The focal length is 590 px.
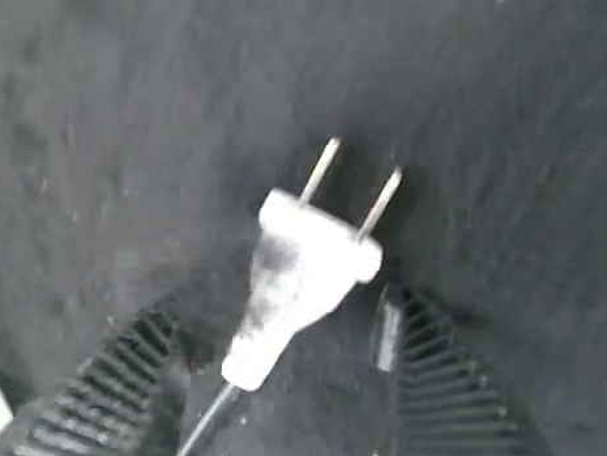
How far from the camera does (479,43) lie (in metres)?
0.104

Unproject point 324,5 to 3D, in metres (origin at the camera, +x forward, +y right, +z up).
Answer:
(0.105, 0.004, 0.039)

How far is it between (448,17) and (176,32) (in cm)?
4.9

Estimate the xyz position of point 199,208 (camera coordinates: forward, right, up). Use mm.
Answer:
(120, -21, 4)

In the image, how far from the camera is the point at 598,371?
0.117m

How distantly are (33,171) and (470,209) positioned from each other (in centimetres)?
9.0

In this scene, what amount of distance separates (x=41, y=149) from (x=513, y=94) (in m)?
0.093

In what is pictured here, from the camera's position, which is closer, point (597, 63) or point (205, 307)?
point (597, 63)

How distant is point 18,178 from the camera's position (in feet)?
0.407

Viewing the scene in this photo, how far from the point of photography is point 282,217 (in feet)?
0.381

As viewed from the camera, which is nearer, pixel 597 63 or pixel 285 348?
pixel 597 63

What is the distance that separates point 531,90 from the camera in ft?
0.344

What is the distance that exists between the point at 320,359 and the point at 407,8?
71 millimetres

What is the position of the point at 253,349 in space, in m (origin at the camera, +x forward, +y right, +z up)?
(0.126, -0.011, -0.026)

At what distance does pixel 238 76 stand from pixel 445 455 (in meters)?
0.073

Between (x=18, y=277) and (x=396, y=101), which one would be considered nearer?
(x=396, y=101)

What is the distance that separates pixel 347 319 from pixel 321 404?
0.021 m

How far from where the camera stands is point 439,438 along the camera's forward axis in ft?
0.294

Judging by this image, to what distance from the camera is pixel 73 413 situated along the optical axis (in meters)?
0.089

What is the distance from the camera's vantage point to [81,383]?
9.5 cm

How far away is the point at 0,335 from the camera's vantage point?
0.448ft
